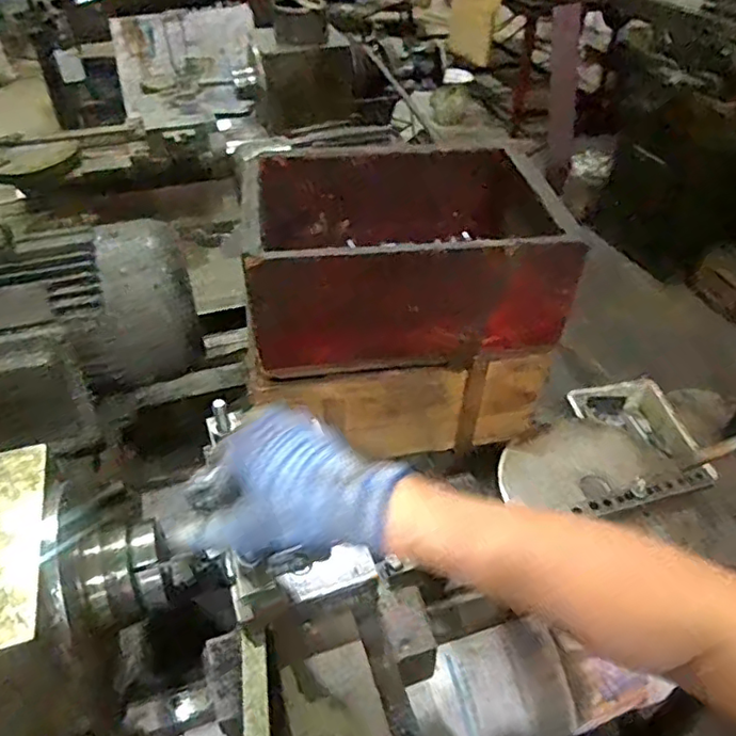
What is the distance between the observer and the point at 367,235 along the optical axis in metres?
0.867

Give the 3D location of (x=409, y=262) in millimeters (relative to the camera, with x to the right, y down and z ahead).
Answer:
(40, -103, 610)

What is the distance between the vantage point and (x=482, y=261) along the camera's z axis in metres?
0.641

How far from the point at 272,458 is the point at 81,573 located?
17.8cm

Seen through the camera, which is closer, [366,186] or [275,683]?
[275,683]

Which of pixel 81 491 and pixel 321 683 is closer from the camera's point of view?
pixel 321 683

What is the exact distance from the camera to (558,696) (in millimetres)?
595

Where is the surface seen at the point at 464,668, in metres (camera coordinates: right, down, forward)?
(0.093, 0.288, 0.600)

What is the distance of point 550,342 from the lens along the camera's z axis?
2.385 feet

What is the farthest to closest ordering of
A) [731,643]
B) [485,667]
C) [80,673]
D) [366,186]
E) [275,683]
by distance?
[366,186] → [485,667] → [275,683] → [80,673] → [731,643]

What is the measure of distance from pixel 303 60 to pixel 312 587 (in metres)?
1.081

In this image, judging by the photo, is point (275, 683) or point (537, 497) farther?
point (537, 497)

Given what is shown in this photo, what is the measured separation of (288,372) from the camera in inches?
26.99

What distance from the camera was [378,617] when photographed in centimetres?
53.1

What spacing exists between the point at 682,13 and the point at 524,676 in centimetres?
236.8

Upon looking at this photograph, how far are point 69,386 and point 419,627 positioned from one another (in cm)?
42.1

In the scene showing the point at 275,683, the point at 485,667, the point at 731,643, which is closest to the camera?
the point at 731,643

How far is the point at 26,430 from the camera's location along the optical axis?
24.73 inches

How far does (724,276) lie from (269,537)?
7.951ft

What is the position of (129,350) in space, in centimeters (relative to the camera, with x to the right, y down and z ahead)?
(-26.7, -2.0, 69.9)

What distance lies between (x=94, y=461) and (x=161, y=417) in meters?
0.140

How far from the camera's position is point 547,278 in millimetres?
658

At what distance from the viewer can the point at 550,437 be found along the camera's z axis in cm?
67.8
